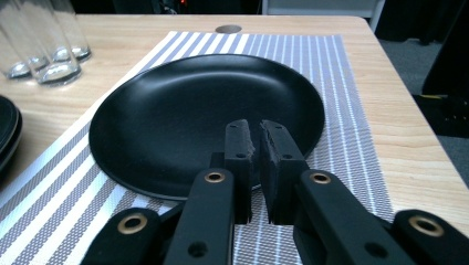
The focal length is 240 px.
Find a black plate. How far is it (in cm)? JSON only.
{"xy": [162, 118], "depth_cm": 24.4}
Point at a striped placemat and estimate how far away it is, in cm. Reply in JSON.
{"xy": [62, 199], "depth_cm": 18.9}
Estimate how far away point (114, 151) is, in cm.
19.8
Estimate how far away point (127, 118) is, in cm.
24.0
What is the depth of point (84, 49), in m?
0.381
